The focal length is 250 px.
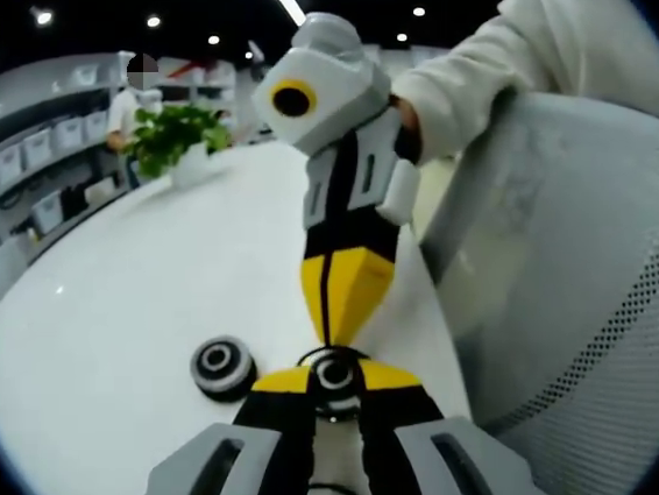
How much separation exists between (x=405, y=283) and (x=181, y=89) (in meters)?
3.71

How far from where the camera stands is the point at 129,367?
13.4cm

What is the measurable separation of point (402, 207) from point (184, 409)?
17.7cm

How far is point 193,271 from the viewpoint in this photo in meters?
0.25

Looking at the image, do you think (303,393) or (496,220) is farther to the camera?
(496,220)

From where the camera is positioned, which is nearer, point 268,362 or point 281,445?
point 281,445

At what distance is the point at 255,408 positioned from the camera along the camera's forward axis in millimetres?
67

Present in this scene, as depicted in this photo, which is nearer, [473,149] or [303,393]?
[303,393]

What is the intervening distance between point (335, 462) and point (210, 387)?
0.263 ft

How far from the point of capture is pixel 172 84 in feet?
6.93

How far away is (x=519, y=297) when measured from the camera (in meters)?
0.13

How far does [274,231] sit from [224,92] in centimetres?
459.7

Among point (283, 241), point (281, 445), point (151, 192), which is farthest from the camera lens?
point (151, 192)

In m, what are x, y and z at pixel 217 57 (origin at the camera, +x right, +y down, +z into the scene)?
(-2.017, -3.442, 3.142)

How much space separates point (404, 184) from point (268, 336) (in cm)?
13.7

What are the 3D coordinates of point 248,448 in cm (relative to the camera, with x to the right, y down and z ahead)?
(-2.1, 5.2, 4.5)

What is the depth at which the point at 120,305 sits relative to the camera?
202mm

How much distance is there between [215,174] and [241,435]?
88.4 centimetres

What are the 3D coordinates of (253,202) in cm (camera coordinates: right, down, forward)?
(-14.2, -8.5, 44.1)

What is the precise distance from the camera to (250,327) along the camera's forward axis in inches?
6.96

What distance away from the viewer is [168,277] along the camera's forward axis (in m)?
0.24

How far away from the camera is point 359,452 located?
93mm

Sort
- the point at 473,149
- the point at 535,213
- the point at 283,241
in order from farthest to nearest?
the point at 283,241 > the point at 473,149 > the point at 535,213
